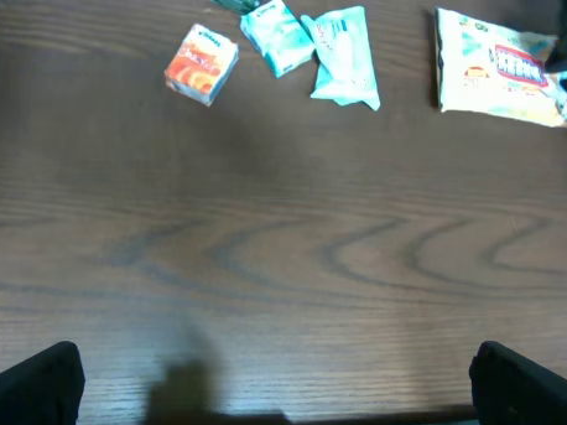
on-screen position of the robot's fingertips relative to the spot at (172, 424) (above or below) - above
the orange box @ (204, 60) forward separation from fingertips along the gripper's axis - 14.9 inches
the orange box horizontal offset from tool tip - left by 2.8 inches
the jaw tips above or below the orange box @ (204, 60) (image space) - below
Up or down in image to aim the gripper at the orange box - up
